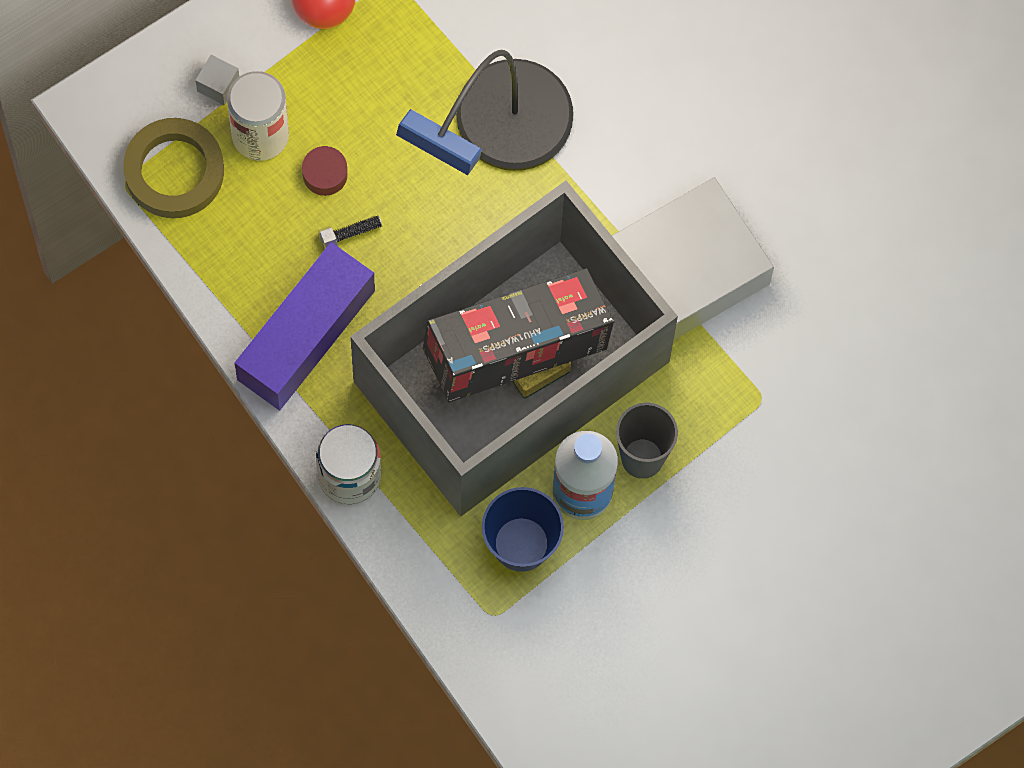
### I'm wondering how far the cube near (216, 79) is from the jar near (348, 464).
51 centimeters.

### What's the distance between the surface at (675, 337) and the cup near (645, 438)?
13 centimeters.

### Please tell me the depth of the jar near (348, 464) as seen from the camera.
456 centimeters.

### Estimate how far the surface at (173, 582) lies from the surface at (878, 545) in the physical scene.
121 centimeters.

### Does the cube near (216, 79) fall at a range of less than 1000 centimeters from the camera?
Yes.

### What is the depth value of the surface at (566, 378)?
469 centimeters.

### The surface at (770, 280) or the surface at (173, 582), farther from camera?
The surface at (173, 582).

